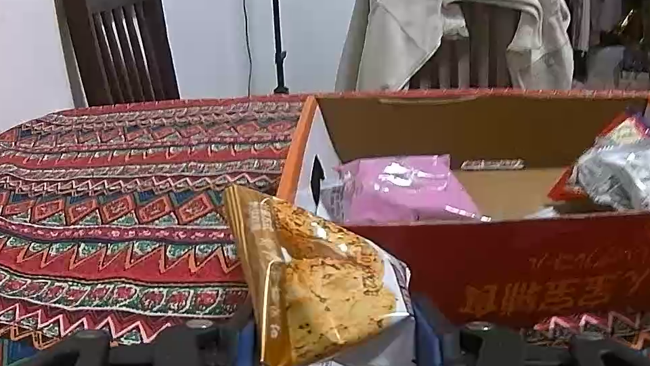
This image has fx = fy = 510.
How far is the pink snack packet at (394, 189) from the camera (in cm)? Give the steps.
Real size ~ 6.5 cm
Endpoints: (342, 191), (463, 187)
Apparent size = sqrt((463 - 342)**2 + (191 - 187)**2) = 121 px
Distance from the camera = focal length * real size / apparent size = 510 * 6.5 / 121 = 27.4 cm
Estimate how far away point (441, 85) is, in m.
1.239
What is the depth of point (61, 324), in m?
0.258
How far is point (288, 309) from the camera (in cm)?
12.9
